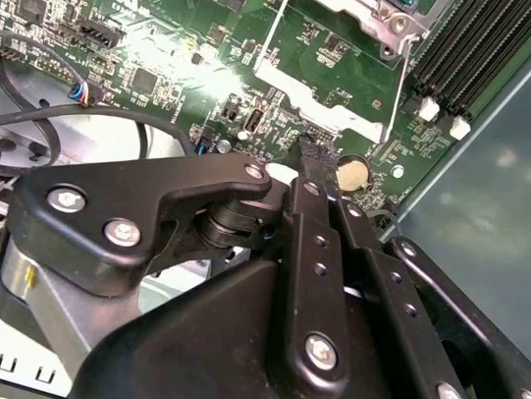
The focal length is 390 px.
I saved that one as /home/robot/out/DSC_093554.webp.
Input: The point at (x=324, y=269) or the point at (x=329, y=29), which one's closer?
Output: point at (x=324, y=269)
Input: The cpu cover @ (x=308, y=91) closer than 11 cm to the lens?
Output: no
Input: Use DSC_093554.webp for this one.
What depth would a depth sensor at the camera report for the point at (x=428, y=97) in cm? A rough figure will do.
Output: 19
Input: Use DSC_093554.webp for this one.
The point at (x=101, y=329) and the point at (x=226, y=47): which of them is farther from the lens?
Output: point at (x=226, y=47)
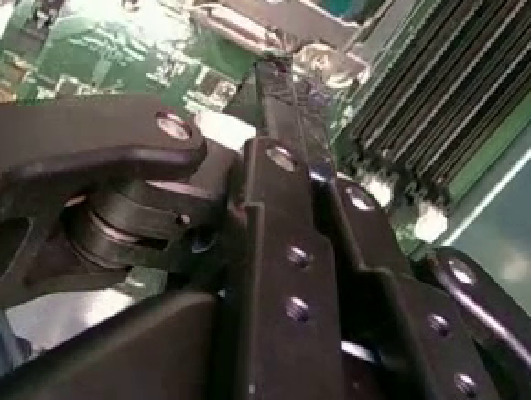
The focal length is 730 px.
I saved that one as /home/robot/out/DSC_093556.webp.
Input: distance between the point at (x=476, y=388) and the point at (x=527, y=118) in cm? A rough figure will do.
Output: 14
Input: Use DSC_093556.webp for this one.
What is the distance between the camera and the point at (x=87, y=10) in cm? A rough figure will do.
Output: 19
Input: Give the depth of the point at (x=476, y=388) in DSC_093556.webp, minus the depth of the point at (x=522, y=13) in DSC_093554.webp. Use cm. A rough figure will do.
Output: -9
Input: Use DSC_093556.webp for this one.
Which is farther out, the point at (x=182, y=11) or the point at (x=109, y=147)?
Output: point at (x=182, y=11)
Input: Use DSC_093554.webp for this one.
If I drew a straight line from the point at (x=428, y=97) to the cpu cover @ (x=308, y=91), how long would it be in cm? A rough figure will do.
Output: 6
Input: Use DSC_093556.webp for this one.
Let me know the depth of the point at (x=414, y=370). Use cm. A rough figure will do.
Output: 9
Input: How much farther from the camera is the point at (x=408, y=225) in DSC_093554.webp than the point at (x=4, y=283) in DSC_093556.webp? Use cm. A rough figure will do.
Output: 13
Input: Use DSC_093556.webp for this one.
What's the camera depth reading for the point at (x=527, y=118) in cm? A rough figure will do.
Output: 22
